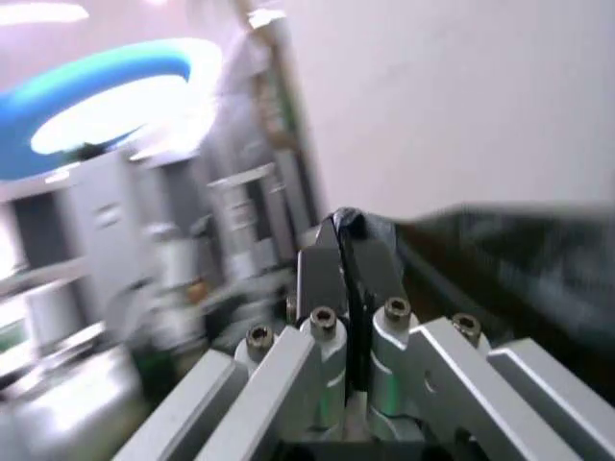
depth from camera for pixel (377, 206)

Around 69 centimeters.

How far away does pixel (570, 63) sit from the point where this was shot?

The depth is 38 centimeters.

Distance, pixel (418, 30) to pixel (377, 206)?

Somewhere around 27 centimeters.

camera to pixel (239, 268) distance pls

Close to 121 centimeters.

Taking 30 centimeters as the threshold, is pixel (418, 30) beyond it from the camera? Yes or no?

yes

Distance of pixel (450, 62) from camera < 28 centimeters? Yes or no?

no

